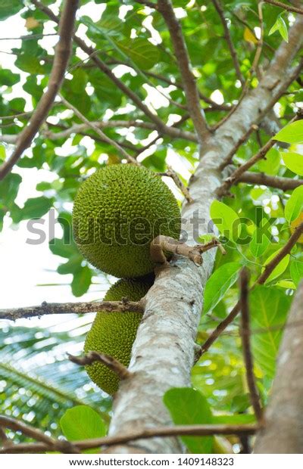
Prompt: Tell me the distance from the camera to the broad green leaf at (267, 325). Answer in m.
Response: Around 1.78 m.

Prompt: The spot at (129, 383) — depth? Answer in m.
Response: Around 1.81 m.

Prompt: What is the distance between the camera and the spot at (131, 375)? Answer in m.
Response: Around 1.83 m.

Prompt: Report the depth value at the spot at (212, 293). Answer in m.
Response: Around 2.38 m.

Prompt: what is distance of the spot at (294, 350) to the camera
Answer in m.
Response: Around 1.42 m.

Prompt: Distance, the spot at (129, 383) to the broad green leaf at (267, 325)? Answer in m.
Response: Around 0.32 m.

